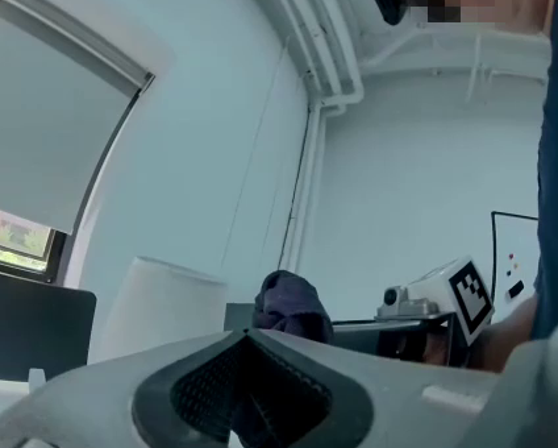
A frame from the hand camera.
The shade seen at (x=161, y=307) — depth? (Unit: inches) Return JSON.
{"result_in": 6.2}
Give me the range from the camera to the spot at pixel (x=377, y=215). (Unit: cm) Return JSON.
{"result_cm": 140.8}
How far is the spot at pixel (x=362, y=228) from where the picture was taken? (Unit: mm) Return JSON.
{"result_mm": 1418}
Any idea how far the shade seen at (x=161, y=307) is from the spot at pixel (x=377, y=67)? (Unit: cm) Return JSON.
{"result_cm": 253.7}
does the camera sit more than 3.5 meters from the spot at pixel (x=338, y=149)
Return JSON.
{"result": false}
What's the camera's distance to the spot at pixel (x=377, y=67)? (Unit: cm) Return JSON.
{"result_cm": 168.3}
